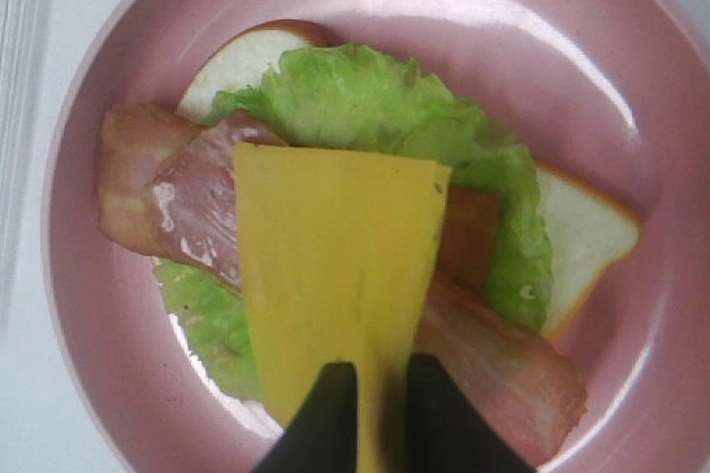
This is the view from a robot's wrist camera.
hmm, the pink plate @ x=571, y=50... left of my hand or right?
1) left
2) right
2)
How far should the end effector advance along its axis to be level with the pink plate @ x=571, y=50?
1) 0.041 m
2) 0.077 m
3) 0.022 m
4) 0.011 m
2)
